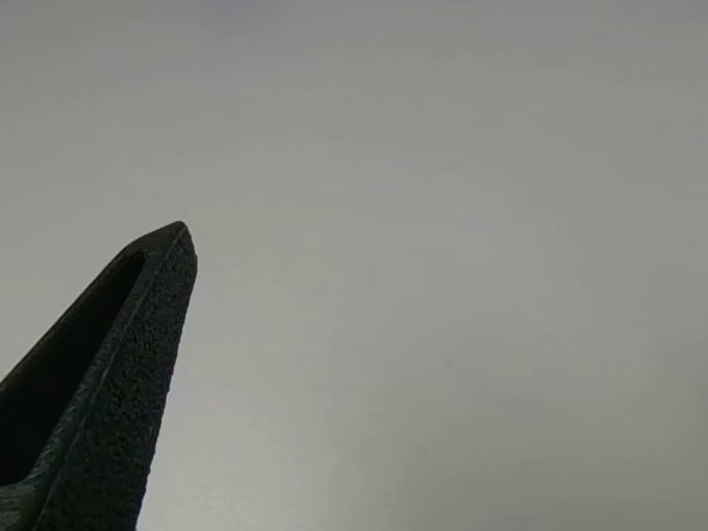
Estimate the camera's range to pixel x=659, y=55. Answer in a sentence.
From where the picture was taken, pixel x=659, y=55 is about 40.4 centimeters away.
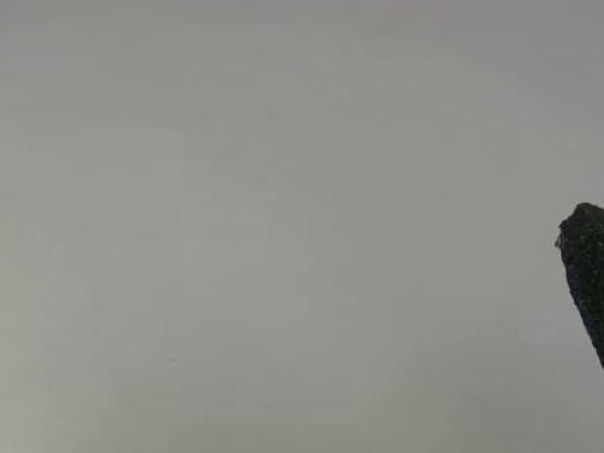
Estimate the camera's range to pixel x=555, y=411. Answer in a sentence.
From where the picture was taken, pixel x=555, y=411 is about 29.0 centimeters away.
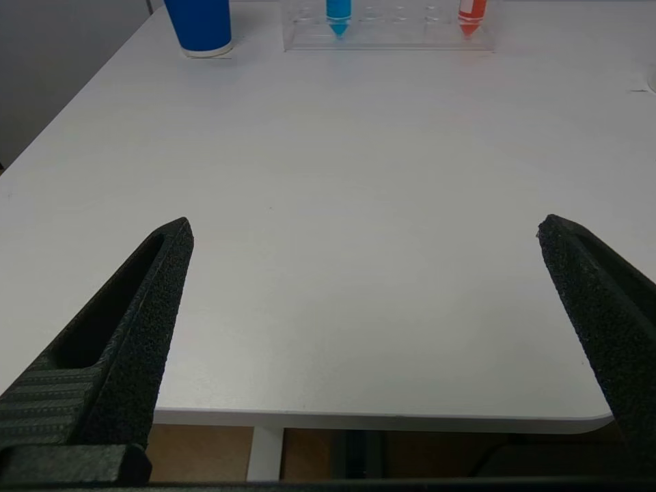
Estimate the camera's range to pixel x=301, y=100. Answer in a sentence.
From where the picture was taken, pixel x=301, y=100 is about 45.2 centimeters away.
